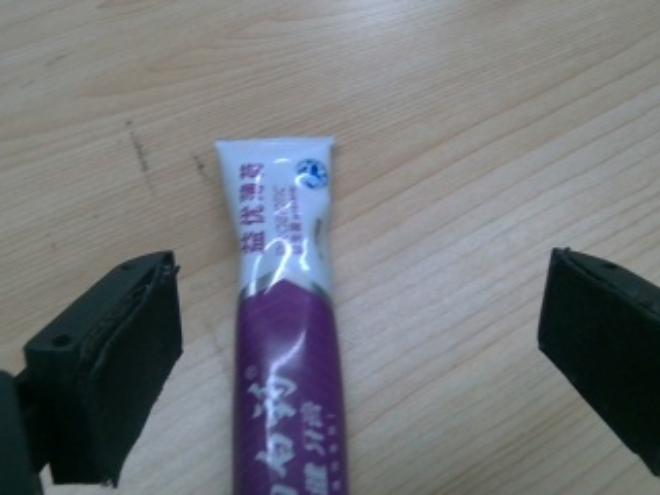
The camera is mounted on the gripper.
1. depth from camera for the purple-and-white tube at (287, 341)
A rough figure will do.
5 in
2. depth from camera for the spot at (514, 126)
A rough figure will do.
7 in
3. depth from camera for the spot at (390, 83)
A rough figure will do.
8 in
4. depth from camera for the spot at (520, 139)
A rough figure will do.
7 in
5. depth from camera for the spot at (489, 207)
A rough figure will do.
7 in
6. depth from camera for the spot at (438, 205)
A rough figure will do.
7 in
